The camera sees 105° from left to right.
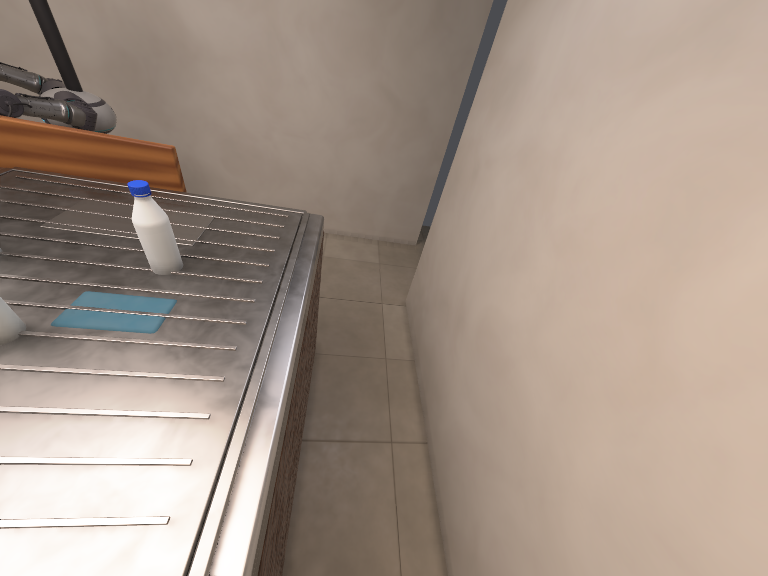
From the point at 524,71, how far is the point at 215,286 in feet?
3.59

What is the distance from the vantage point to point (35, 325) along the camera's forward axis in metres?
0.53

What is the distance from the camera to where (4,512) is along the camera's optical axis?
34.9cm

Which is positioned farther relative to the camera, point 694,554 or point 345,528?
point 345,528

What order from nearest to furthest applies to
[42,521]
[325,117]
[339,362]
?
[42,521]
[339,362]
[325,117]

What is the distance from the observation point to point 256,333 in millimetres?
604

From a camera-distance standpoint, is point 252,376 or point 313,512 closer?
point 252,376

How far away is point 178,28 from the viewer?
1.62 m

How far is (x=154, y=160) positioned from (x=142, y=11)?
4.395 feet

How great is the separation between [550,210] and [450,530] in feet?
3.71

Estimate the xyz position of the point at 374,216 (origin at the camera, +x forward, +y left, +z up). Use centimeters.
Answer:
(245.1, 7.9, 59.8)

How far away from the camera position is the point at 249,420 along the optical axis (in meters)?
0.48

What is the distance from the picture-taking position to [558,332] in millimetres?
662

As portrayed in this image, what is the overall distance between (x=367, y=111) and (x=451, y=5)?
701 mm

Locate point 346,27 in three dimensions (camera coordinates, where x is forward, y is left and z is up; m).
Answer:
(1.659, 0.212, 1.476)

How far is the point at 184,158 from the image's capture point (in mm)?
2072

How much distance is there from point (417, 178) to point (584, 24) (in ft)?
5.24

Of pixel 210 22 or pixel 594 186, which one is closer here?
pixel 594 186

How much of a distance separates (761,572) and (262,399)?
0.68 m

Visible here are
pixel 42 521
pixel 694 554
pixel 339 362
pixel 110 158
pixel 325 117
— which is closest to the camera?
pixel 42 521

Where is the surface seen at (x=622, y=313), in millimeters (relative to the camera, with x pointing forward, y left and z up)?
(522, -425, -45)

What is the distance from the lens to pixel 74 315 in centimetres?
55.1

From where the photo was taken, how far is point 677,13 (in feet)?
1.60
